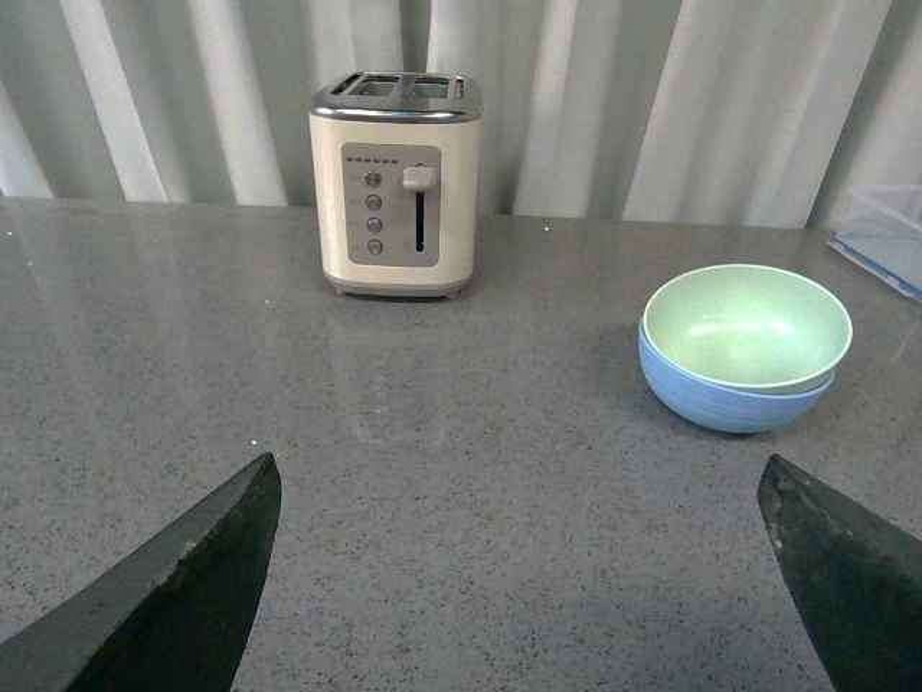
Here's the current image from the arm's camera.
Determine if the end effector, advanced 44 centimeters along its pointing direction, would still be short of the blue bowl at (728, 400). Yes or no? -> No.
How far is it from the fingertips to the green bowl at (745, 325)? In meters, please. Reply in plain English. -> The gap from the gripper tips to the green bowl at (745, 325) is around 0.420 meters.
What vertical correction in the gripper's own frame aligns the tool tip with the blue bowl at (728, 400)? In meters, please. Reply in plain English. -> For the arm to point straight at the blue bowl at (728, 400), its up/down shift in the end effector's frame is 0.138 meters down.
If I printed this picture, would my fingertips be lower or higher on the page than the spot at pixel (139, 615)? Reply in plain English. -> In the picture, the fingertips appear higher than the spot at pixel (139, 615).
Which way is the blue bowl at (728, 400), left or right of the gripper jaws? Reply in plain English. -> Relative to the end effector, the blue bowl at (728, 400) falls on the right.
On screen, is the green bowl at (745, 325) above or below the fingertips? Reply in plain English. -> In the picture, the green bowl at (745, 325) is above the fingertips.
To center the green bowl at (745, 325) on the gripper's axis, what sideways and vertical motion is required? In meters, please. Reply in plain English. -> To center the green bowl at (745, 325) on the tool axis, the gripper moves 0.219 meters to the right and 0.139 meters down.
